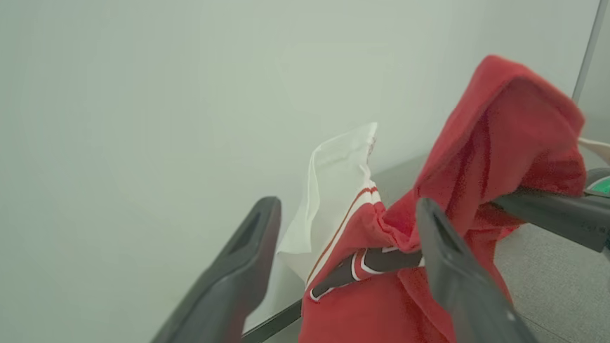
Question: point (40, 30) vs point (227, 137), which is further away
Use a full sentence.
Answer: Of point (40, 30) and point (227, 137), the one sitting further away is point (227, 137).

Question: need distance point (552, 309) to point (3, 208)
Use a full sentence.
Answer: Point (552, 309) and point (3, 208) sit about 62.9 cm from each other.

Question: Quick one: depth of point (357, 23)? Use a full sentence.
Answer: From the viewpoint of this photo, point (357, 23) is 59.6 cm away.

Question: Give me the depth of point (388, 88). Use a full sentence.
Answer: The photo places point (388, 88) at a depth of 69.7 cm.

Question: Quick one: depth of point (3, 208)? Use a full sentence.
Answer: The depth of point (3, 208) is 39.1 cm.

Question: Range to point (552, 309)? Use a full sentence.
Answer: The estimated depth of point (552, 309) from the camera is 35.6 cm.

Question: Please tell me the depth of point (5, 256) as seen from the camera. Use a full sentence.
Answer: From where the picture was taken, point (5, 256) is about 40.5 cm away.

